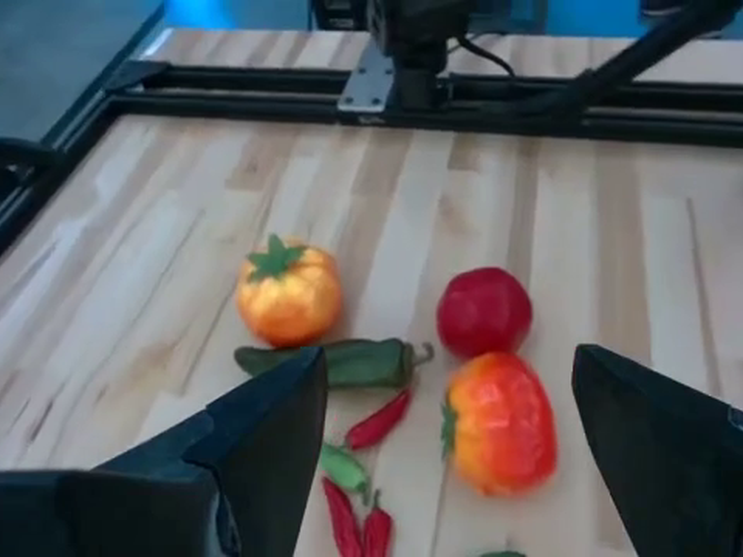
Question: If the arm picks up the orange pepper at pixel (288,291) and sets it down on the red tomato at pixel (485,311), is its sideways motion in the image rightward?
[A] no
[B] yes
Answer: [B] yes

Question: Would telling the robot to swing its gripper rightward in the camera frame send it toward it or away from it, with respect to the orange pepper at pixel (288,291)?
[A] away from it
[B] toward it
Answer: [A] away from it

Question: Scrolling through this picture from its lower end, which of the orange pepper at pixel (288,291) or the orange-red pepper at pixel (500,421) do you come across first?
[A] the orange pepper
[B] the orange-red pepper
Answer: [B] the orange-red pepper

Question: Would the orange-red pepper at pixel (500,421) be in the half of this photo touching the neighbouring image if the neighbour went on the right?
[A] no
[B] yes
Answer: [B] yes

